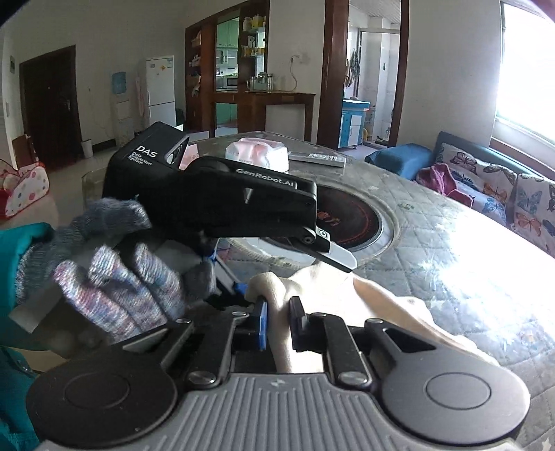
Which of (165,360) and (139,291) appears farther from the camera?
(139,291)

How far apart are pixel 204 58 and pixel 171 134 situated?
4.210m

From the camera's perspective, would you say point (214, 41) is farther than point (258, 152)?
Yes

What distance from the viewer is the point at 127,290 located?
0.393 feet

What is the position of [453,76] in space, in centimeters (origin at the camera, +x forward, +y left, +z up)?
(126.6, -127.9, 120.5)

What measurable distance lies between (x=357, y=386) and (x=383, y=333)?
29mm

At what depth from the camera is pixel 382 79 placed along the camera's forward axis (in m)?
3.276

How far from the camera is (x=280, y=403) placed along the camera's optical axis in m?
0.049

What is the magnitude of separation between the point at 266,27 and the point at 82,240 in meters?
3.157

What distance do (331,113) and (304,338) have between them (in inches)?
104.12

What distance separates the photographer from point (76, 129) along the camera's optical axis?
112.40 inches

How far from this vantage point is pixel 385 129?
3.716 m

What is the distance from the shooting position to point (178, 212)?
0.159m

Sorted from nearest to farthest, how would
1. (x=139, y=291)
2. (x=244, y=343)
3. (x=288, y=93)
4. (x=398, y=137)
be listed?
(x=244, y=343), (x=139, y=291), (x=398, y=137), (x=288, y=93)

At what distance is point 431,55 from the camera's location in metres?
1.296

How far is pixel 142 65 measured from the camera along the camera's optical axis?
9.611 ft

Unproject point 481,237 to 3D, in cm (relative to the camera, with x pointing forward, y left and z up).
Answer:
(38.2, -38.9, 0.7)

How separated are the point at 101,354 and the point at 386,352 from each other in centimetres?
8.3

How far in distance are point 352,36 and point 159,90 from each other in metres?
2.960

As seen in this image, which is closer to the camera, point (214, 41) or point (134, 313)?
point (134, 313)

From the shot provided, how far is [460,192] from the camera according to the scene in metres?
1.132

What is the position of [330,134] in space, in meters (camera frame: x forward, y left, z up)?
(2.460, -0.535, 1.094)

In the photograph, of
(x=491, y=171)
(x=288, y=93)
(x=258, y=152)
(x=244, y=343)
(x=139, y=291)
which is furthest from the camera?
(x=288, y=93)
